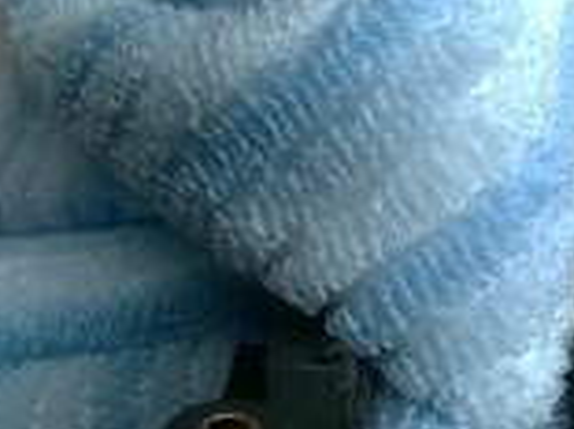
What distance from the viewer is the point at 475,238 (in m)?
0.078

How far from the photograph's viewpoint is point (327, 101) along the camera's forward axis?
7.8 centimetres

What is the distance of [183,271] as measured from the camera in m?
0.102

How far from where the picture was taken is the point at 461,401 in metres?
0.081

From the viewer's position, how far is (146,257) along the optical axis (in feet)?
0.350

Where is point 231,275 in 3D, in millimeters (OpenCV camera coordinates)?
(-6, 7, 99)

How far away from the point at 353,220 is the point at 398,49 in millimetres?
17

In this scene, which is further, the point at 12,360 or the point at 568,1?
the point at 12,360

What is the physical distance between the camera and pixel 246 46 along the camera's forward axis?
79 millimetres

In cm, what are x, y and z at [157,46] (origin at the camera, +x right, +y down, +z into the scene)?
(-1.3, -1.7, 8.5)

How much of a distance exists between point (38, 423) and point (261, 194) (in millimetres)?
44

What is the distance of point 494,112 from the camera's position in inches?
3.04

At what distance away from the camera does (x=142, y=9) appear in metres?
0.089

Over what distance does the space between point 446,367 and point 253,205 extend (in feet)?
0.084

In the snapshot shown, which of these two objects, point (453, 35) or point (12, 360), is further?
point (12, 360)

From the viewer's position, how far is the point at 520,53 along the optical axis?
8.0 centimetres

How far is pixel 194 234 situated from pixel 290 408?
0.022m

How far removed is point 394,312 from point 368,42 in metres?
0.027

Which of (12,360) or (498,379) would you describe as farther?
(12,360)

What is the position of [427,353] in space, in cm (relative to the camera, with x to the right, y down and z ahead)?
(1.4, 1.4, 8.1)

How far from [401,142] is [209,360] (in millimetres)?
41
